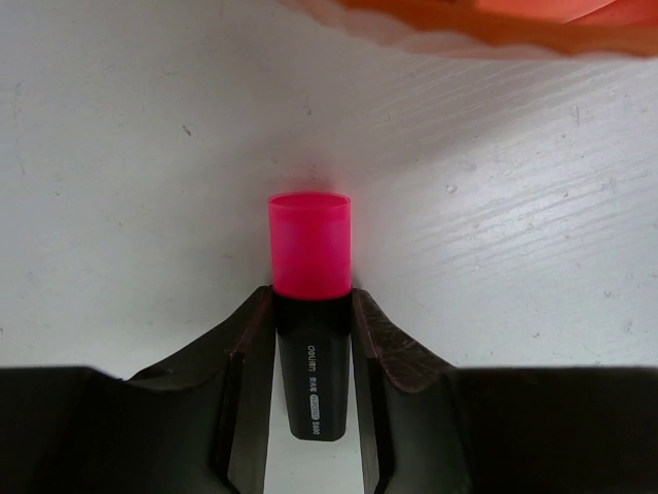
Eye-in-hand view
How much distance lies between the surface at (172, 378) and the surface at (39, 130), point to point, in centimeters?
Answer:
Roughly 10.9 cm.
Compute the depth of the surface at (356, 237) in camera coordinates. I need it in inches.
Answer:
That's 5.5 in.
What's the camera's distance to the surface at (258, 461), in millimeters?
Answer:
Depth: 92 mm.
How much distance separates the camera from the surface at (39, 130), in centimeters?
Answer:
It's about 12.9 cm away.
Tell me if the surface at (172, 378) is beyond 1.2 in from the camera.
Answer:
yes
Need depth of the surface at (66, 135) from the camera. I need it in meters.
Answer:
It's 0.129 m away.
